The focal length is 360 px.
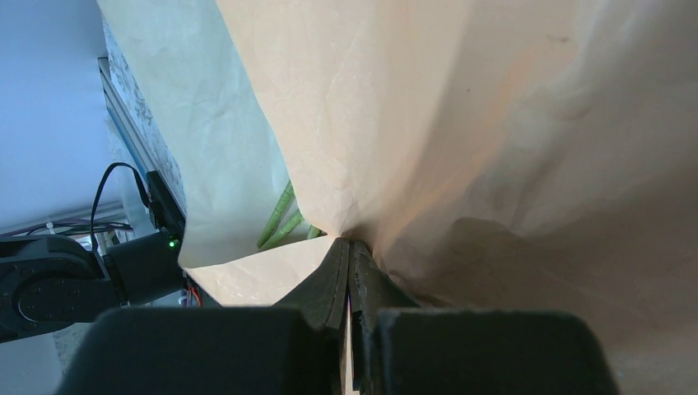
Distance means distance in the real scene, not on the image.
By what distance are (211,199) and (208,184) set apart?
0.034 feet

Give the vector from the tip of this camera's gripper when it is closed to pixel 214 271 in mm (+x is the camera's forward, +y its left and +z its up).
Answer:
(65, 83, -24)

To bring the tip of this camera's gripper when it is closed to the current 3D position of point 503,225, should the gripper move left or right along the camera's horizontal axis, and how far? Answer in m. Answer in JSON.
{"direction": "right", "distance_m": 0.041}

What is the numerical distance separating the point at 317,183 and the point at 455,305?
0.074m

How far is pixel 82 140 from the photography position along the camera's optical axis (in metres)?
0.536

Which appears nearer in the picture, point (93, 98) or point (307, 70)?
point (307, 70)

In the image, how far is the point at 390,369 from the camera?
0.099 ft

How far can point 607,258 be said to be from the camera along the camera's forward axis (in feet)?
0.262

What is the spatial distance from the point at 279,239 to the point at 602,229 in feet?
0.508

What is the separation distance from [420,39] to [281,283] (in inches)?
5.40

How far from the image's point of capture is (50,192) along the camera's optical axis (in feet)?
1.838

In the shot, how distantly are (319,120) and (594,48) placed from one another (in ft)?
0.320

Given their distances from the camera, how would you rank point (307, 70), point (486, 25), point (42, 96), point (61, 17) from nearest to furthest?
point (486, 25) → point (307, 70) → point (61, 17) → point (42, 96)

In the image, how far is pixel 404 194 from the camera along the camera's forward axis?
122 millimetres

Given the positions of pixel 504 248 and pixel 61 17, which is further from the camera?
pixel 61 17

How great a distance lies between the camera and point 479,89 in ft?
0.316

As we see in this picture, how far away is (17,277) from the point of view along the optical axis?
0.255m

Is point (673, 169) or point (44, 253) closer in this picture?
point (673, 169)

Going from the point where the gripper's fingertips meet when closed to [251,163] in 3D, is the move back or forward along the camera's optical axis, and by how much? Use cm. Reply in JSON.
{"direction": "forward", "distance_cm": 5.8}

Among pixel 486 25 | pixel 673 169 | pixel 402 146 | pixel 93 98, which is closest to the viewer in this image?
pixel 673 169

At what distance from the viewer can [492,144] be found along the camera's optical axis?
0.311 feet

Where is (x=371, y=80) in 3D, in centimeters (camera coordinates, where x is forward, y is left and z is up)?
(12.3, -0.7, 4.2)

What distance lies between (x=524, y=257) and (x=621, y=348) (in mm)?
29

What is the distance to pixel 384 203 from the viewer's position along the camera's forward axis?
0.423 feet

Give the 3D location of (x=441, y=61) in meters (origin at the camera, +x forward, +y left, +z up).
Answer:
(0.102, -0.026, 0.040)

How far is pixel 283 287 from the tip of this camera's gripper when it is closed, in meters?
0.061

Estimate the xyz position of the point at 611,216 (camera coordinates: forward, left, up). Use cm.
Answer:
(7.7, -5.6, -0.3)
